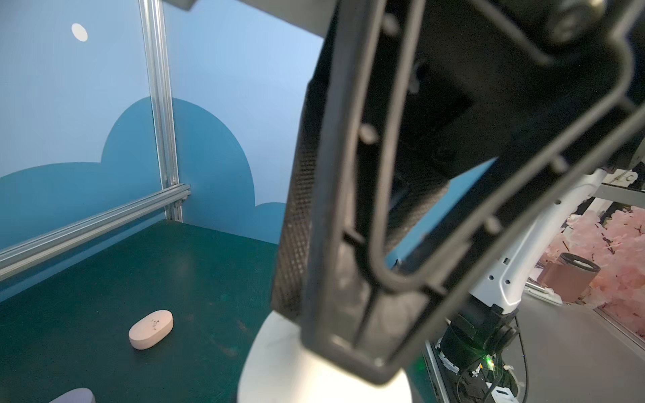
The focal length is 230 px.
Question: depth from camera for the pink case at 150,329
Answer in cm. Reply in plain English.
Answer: Measured from the camera, the pink case at 150,329 is 34.1 cm away.

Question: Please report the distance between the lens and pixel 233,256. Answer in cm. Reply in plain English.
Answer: From the viewpoint of this photo, pixel 233,256 is 57.3 cm away.

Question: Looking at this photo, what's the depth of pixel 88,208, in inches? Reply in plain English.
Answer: The depth of pixel 88,208 is 18.8 in.

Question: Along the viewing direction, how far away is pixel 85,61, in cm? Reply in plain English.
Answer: From the lens, pixel 85,61 is about 42.9 cm away.

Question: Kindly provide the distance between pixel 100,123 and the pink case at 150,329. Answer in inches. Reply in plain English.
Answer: The direct distance between pixel 100,123 and the pink case at 150,329 works out to 16.6 in.

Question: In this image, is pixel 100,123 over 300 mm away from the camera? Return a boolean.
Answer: true

